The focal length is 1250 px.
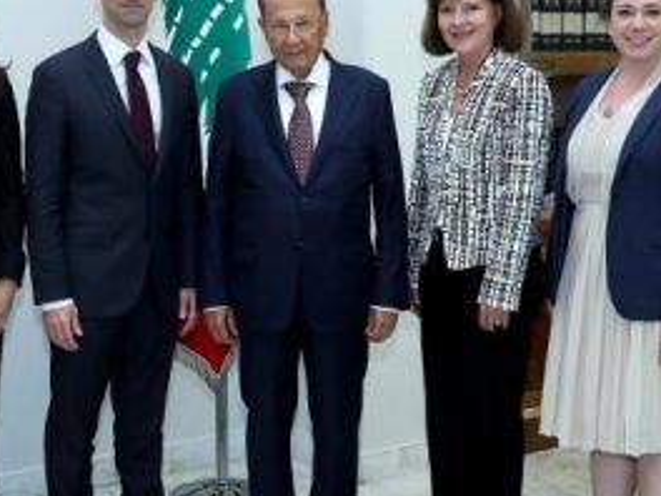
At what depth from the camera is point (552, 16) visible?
4.15 meters

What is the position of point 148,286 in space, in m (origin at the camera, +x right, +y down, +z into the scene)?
(-0.41, 0.09, 2.82)

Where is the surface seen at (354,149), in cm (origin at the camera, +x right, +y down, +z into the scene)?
(5, -22, 280)

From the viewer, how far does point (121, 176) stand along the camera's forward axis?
2712mm

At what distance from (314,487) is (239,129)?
2.88 feet

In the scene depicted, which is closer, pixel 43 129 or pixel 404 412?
pixel 43 129

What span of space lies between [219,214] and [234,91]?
0.93ft

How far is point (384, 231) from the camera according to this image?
286 centimetres

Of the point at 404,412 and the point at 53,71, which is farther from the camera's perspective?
the point at 404,412

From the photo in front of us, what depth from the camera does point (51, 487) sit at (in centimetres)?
284

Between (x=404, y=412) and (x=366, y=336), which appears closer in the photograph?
(x=366, y=336)

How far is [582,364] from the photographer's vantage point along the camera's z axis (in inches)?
110

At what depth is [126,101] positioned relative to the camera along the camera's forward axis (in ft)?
9.01

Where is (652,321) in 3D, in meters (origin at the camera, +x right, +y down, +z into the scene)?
(0.67, 0.15, 2.65)

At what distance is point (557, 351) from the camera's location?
2827mm

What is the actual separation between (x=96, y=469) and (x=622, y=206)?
1886 millimetres

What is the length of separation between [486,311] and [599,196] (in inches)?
13.7

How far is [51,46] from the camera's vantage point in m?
3.47

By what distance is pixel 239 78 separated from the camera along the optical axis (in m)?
2.86

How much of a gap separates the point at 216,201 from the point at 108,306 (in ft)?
1.14

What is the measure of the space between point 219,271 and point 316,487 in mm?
575
